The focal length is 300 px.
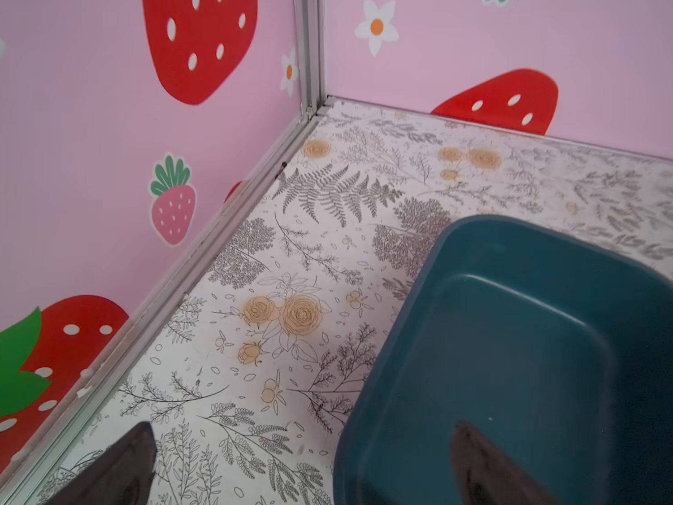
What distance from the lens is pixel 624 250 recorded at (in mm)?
326

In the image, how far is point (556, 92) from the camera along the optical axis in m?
0.433

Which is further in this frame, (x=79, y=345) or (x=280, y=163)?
(x=280, y=163)

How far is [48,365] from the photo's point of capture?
236 millimetres

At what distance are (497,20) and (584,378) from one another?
1.278 feet

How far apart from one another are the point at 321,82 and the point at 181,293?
400mm

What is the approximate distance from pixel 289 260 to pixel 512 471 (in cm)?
25.9

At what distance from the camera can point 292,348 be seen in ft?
0.838

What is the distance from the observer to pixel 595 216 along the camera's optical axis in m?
0.353

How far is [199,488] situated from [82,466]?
9.4 cm

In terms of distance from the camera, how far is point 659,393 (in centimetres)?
20.8

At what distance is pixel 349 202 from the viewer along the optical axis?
36.4 centimetres

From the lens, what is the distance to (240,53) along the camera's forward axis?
0.359m

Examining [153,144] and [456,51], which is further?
[456,51]

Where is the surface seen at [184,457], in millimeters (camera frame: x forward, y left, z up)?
(206, 113, -141)

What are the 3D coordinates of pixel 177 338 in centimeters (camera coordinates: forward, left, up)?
(26.0, 14.7, -7.4)

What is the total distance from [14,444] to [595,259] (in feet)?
1.597

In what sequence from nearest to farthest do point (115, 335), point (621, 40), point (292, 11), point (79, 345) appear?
point (79, 345) < point (115, 335) < point (621, 40) < point (292, 11)

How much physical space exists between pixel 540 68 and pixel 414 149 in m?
0.178

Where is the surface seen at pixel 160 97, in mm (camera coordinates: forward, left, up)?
(274, 168, 136)

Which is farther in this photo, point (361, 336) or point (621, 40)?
point (621, 40)

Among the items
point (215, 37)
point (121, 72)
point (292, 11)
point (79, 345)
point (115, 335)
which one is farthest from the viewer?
point (292, 11)

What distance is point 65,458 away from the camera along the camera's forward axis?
0.663 feet
